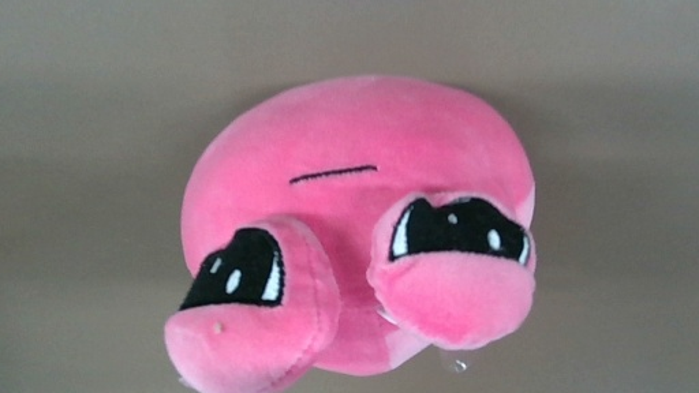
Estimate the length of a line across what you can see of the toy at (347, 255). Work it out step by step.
Real span ≈ 14.0 cm
Edge pixels: (310, 85), (374, 373)
Span in pixels = √((374 - 310)² + (373 - 85)²) = 295 px
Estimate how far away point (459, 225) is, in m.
0.171
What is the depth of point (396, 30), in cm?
30.5
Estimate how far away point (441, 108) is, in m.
0.239
